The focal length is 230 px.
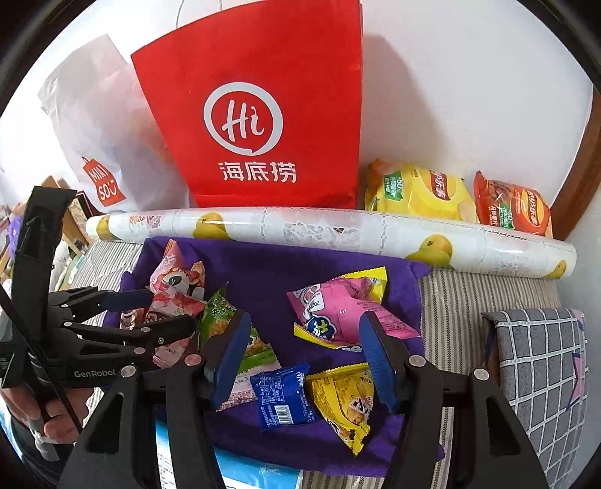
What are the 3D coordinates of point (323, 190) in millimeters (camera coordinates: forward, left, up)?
(248, -21, 72)

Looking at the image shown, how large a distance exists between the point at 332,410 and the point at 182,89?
1.014 feet

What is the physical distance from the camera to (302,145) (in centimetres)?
20.5

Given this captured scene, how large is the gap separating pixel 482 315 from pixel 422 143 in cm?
25.2

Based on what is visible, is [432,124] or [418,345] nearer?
[418,345]

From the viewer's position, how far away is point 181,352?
17.5cm

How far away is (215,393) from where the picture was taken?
0.209 feet

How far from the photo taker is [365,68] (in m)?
0.217

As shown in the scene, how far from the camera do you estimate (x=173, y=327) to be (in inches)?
5.67

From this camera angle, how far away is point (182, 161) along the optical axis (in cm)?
24.4

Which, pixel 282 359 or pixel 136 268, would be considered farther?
pixel 136 268

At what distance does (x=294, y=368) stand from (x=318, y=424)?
0.198ft

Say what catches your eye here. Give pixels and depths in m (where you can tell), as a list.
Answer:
- blue packet (282, 395): 0.166 m
- yellow packet (346, 399): 0.139 m
- white Miniso bag (98, 131)
- grey checked box (541, 361)
- red paper bag (263, 112): 0.180 m
- fruit-print roll (338, 233): 0.226 m

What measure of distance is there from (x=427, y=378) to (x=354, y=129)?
19.9 cm

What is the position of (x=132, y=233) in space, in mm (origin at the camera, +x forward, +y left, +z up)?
(277, 262, 35)

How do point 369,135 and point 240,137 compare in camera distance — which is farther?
point 369,135

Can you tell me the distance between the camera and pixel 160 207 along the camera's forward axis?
297mm

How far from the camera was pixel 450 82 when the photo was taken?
7.75 inches
